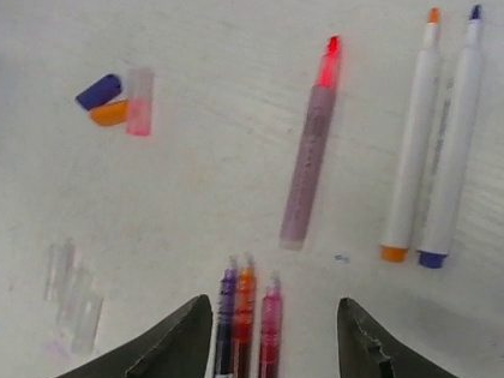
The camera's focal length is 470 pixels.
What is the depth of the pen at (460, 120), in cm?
20.2
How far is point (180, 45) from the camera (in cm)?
27.6
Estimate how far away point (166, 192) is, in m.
0.28
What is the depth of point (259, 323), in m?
0.25
